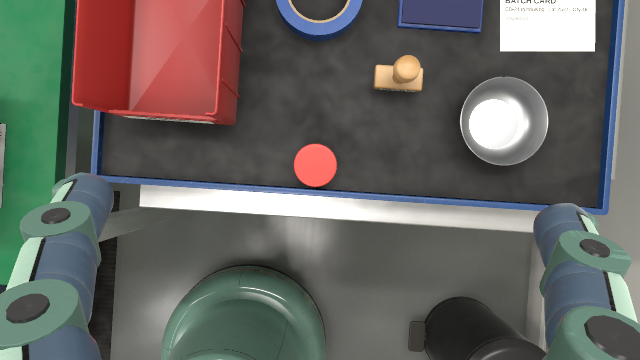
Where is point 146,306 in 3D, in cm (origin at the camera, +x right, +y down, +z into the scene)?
(-55.4, 40.4, 138.5)

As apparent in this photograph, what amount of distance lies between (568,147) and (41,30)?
2.453 ft

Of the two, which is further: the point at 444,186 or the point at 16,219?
the point at 16,219

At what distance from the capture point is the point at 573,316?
0.197 feet

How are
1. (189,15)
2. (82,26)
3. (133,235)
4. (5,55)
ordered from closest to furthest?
(82,26) < (189,15) < (5,55) < (133,235)

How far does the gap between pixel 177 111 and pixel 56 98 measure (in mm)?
198

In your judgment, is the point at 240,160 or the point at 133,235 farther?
the point at 133,235

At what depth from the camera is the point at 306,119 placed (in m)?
0.57

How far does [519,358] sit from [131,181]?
94.6 centimetres

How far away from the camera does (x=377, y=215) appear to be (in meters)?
0.61

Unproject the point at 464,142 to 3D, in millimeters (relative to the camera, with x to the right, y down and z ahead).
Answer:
(192, -50, 577)

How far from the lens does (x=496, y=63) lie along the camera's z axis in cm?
57.6

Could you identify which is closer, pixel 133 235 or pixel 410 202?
pixel 410 202

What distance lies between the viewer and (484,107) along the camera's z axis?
0.57m

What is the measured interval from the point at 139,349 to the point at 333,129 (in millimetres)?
1176

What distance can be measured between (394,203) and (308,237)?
806 mm

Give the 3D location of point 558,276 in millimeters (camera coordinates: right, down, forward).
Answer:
(40, 16, 73)

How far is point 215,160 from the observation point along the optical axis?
573 millimetres

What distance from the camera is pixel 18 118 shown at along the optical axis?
2.027ft

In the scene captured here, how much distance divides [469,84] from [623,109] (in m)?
0.71

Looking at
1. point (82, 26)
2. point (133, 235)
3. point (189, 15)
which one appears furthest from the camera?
point (133, 235)

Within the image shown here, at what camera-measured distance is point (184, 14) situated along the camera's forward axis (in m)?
0.56

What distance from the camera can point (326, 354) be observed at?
1.40 meters
